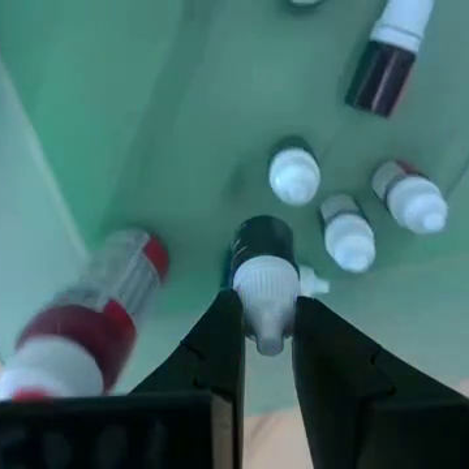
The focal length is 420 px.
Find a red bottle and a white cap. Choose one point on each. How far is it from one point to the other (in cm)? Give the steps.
Red bottle: at (76, 343), depth ~ 12.1 cm
White cap: at (292, 171), depth ~ 14.2 cm
Difference in the image plane ~ 8.4 cm
Depth difference = 14.2 - 12.1 = 2.1 cm
Straight-line distance = sqrt(difference in the image plane**2 + depth difference**2) = sqrt(8.4**2 + 2.1**2) = 8.7 cm
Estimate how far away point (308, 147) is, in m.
0.18
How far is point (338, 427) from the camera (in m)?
0.07
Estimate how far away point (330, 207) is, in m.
0.18
